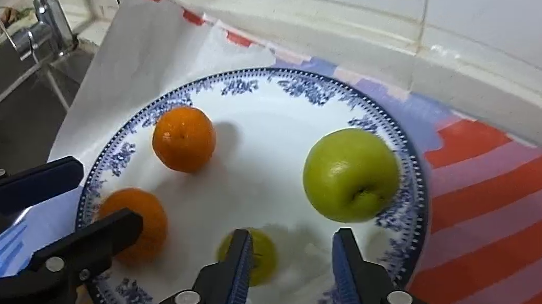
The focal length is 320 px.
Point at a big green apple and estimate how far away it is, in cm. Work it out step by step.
Position in the image: (351, 175)
Edges: (302, 175), (401, 175)
Apparent span = 401 - 302 = 99 px
Real span ~ 5.0 cm
Distance = focal length * real span / apparent span = 320 * 5.0 / 99 = 16.2 cm
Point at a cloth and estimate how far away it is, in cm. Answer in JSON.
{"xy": [523, 210], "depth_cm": 16.9}
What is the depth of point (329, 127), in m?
0.220
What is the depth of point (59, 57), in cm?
39.9
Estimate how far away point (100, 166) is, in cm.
20.1
